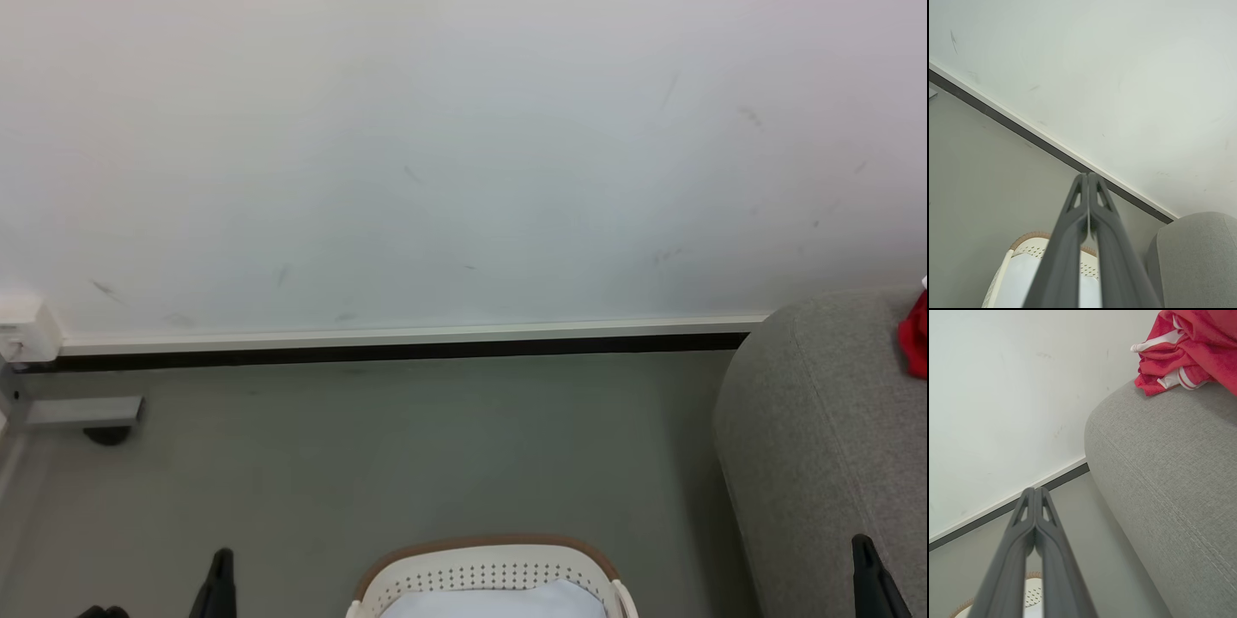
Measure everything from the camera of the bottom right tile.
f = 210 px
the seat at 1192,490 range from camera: 229 mm.
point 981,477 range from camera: 713 mm.
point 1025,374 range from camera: 596 mm.
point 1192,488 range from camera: 231 mm.
